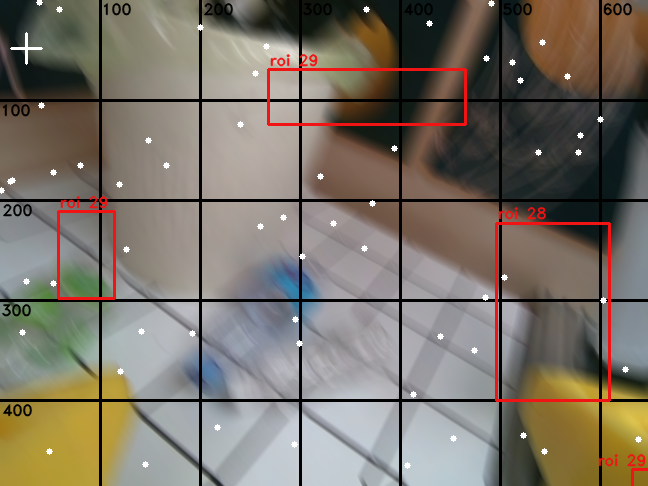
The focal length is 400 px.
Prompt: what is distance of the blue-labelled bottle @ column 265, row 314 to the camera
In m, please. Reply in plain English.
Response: From the viewpoint of this photo, the blue-labelled bottle @ column 265, row 314 is 0.409 m away.

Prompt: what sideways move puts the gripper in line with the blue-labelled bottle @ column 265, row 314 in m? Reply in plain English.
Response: To be in line with the blue-labelled bottle @ column 265, row 314, the fingertips should slide 0.060 m left.

